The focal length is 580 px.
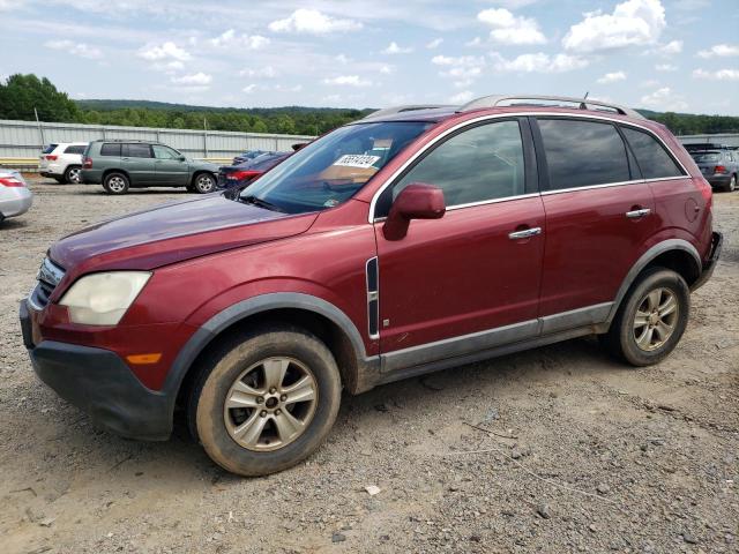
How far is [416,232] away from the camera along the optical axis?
303 centimetres

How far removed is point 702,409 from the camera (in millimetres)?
3598

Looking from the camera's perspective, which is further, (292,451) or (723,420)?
(723,420)

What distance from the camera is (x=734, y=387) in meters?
3.91

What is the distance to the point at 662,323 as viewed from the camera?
13.8 feet

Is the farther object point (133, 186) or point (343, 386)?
point (133, 186)

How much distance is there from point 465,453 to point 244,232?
63.8 inches

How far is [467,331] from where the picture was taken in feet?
10.8

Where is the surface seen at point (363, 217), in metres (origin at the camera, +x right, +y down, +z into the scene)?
(-0.03, -0.30, 2.96)

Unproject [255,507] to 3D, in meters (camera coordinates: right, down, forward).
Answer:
(-0.52, 1.04, 2.64)

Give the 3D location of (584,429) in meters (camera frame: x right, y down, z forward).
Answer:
(1.23, 0.87, 3.32)

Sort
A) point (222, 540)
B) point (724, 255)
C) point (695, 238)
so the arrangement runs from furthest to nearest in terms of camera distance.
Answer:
1. point (724, 255)
2. point (695, 238)
3. point (222, 540)

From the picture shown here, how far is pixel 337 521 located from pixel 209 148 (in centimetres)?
3374

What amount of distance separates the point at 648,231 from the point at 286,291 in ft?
8.39

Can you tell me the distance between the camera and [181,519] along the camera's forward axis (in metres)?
2.55

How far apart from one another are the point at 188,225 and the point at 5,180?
8.96m

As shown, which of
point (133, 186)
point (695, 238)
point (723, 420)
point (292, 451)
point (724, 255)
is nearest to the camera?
point (292, 451)

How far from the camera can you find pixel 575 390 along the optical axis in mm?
3846

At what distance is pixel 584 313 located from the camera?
377 centimetres

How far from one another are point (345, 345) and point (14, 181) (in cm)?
960

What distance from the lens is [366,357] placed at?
3.02 metres

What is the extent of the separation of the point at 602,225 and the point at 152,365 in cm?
274
